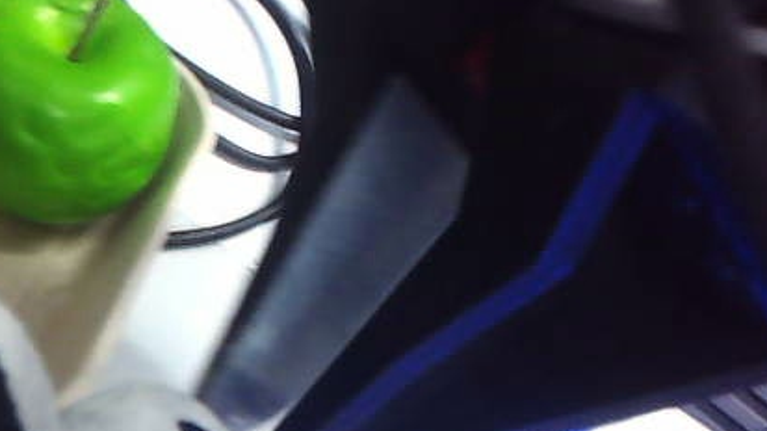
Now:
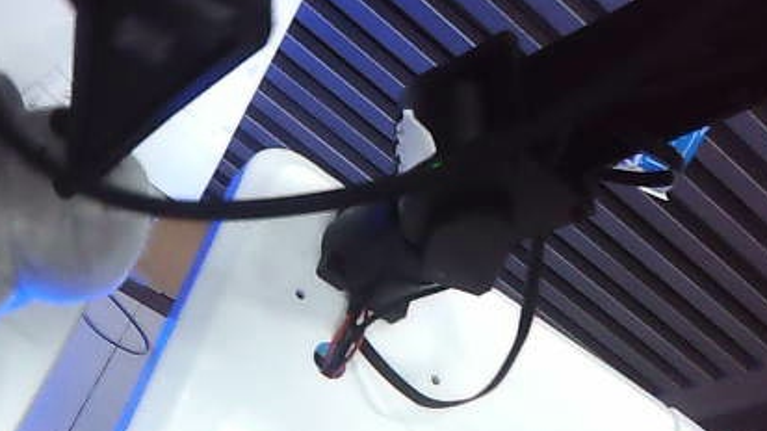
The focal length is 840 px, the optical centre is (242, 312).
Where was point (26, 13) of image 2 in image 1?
hidden
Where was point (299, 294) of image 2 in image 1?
out of view
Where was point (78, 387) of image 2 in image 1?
out of view
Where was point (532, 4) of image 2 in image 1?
hidden
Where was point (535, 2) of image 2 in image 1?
hidden
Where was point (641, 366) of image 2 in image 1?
out of view
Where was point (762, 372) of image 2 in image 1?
out of view
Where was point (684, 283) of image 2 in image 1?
out of view
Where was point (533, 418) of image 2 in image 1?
out of view
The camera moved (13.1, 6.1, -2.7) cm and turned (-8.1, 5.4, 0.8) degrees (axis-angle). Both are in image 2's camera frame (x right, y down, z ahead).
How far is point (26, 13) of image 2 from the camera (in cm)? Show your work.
In image 1: hidden, so can't triangulate
Depth ~ 41.6 cm
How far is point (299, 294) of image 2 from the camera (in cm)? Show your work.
In image 1: out of view, so can't triangulate
Depth ~ 43.6 cm
